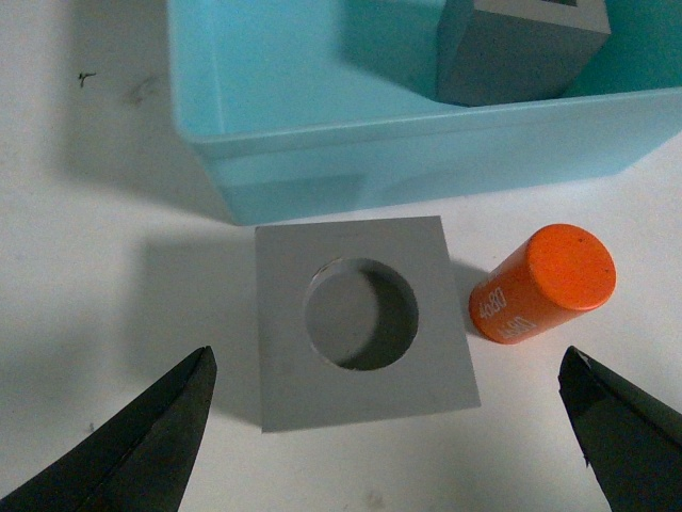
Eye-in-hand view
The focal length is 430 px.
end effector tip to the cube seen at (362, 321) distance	9.7cm.
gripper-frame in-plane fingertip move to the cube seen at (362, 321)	Right: 0.2cm; down: 5.4cm.
